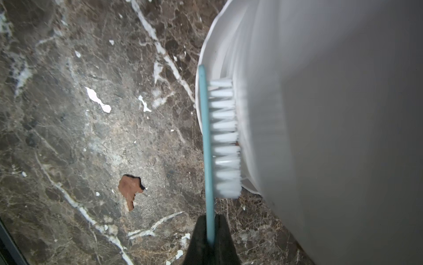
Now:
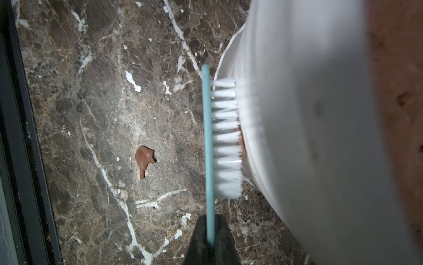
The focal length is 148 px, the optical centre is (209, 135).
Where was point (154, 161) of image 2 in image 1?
[143, 190]
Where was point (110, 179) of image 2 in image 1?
[92, 216]
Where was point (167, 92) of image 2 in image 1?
[145, 109]
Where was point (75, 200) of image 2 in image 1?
[53, 246]
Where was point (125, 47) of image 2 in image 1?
[78, 54]
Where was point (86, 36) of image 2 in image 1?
[14, 41]
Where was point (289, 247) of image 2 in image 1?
[285, 242]
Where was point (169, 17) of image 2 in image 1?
[133, 9]
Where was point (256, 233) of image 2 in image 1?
[255, 237]
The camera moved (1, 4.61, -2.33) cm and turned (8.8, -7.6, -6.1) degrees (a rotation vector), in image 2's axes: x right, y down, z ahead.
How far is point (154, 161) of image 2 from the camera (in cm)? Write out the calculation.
Same point in image 1: (143, 190)
Lens distortion: small
Corrected for the turn = (143, 190) rotated by (-8.8, 7.6, 6.1) degrees = (155, 207)
Disparity in y = 207 - 161 = 46 px
Pixels from centre = 207 - 135 = 72 px
Depth = (focal length * move down - pixels from centre * move ahead) / disparity = (148 * 4.61 - 72 * (-2.33)) / 46 = (682.28 - (-167.76)) / 46 = 850.04 / 46 = 18.5 cm
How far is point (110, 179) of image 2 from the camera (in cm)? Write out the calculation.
Same point in image 1: (92, 216)
Lens distortion: small, but non-square pixels can throw off triangulation
Depth by eye: about 19.7 cm
